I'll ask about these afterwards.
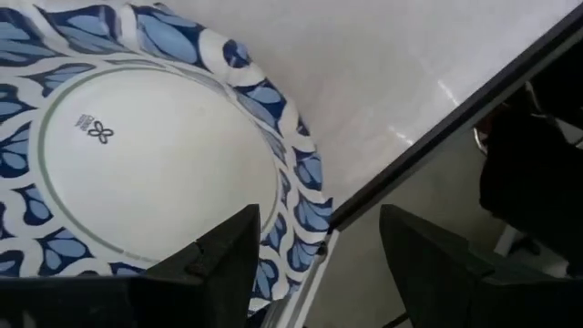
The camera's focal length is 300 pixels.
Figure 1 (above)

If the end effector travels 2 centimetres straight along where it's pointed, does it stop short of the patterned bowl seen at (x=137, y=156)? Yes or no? Yes
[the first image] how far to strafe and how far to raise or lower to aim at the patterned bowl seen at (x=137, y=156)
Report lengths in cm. Correction is 9.3 centimetres left and 0.8 centimetres up.
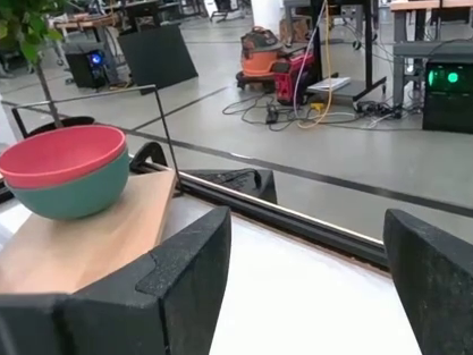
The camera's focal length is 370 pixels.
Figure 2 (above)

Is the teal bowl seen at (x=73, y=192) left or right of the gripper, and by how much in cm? It's 25.6 centimetres left.
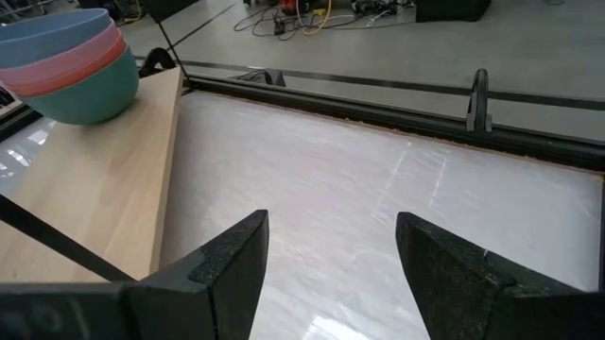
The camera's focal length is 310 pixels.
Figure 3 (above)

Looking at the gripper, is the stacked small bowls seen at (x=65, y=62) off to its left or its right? Easy: left.
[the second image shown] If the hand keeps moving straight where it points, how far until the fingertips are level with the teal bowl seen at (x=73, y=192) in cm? About 30.1 centimetres, forward only.
